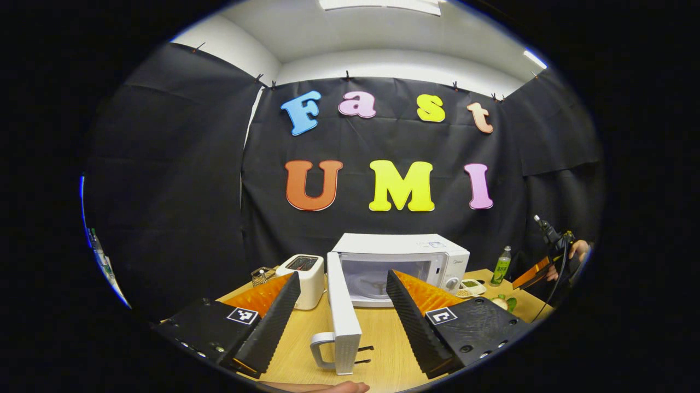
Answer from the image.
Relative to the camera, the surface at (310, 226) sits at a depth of 0.863 m.
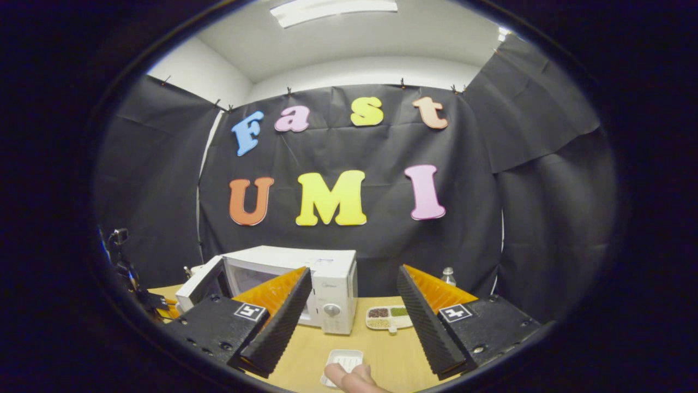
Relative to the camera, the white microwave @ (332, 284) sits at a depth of 0.366 m.
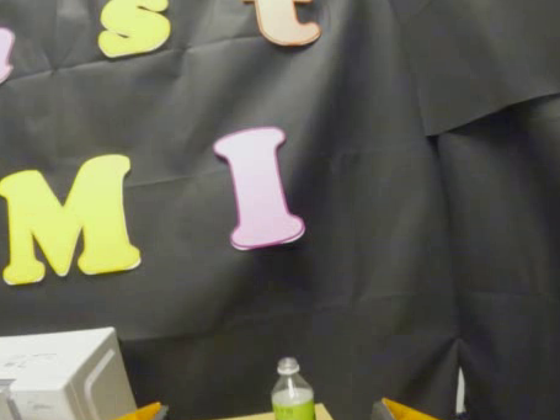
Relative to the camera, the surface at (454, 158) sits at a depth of 0.783 m.
